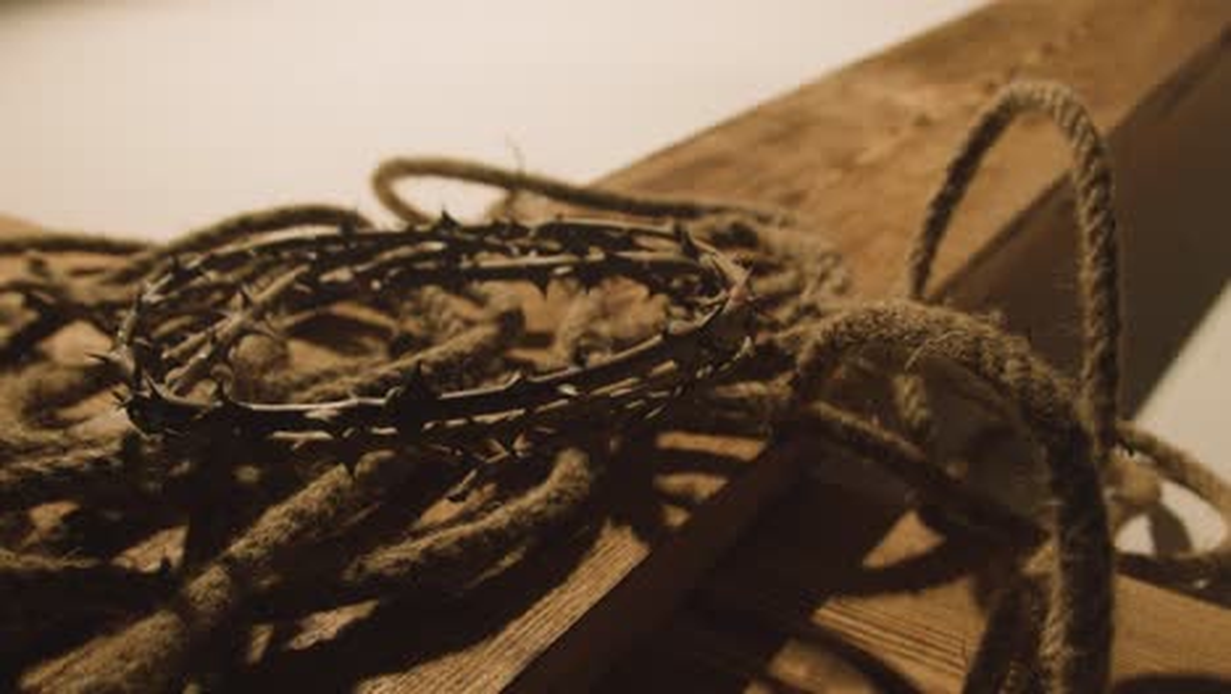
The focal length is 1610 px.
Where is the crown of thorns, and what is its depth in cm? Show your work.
Position in the image: (414, 264)
Edges: (114, 348), (745, 306)
Size in pixels = √((745 − 114)² + (348 − 306)²) = 632 px
True size ≈ 22.0 cm
Distance = focal length × true size / size in pixels = 1610 × 22.0 / 632 = 56.0 cm
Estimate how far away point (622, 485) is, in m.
0.525
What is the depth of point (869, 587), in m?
0.515
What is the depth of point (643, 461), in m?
0.535
